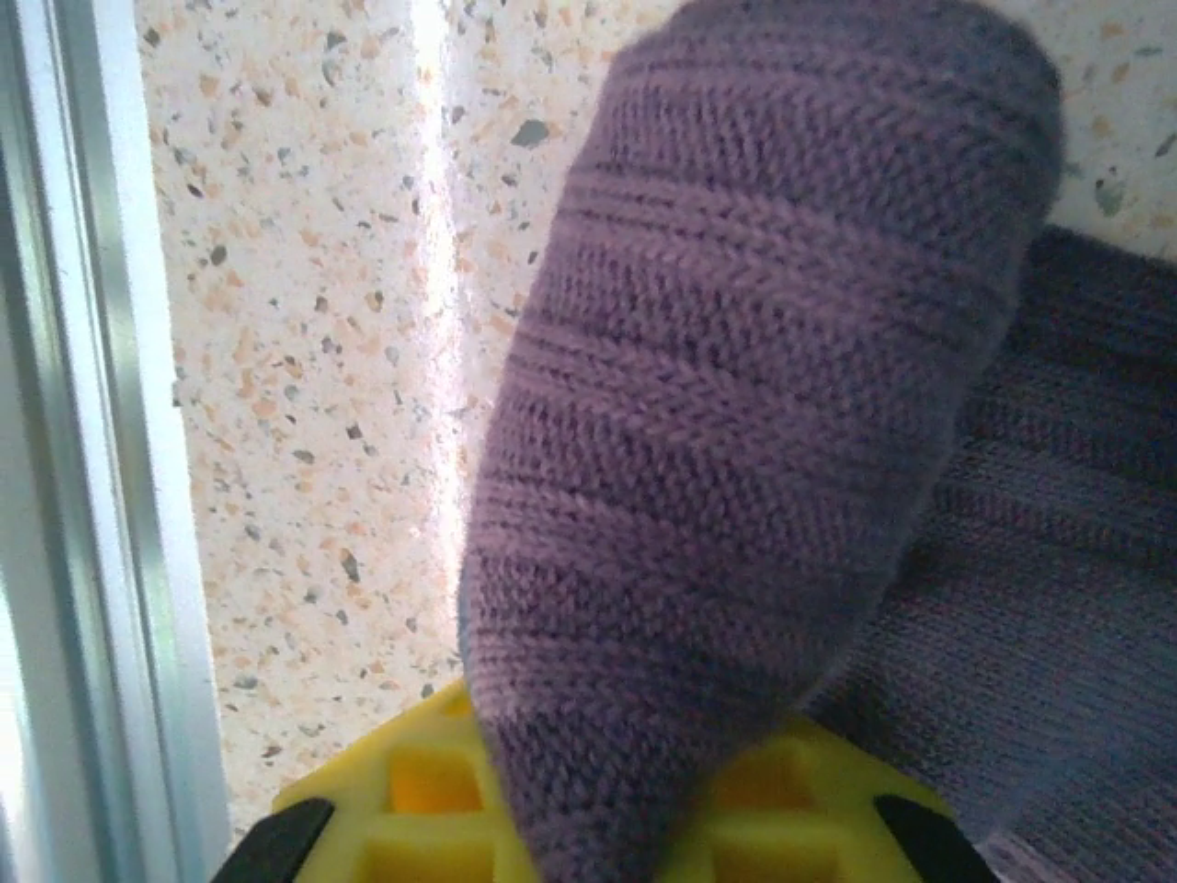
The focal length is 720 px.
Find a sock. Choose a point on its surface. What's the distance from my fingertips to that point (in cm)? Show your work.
Where the fingertips would meet: at (601, 716), depth ≈ 9.3 cm
Sock: at (806, 197), depth ≈ 6.3 cm
Ahead = object depth − fingertip depth = 6.3 − 9.3 = -3.0 cm
Right of the fingertips ≈ 1.8 cm
Down from the fingertips ≈ -5.7 cm
Straight-line distance = √(ahead² + right² + down²) = √((-3.0)² + 1.8² + (-5.7)²) = 6.7 cm
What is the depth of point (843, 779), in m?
0.065
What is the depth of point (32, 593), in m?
0.141
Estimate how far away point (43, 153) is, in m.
0.119
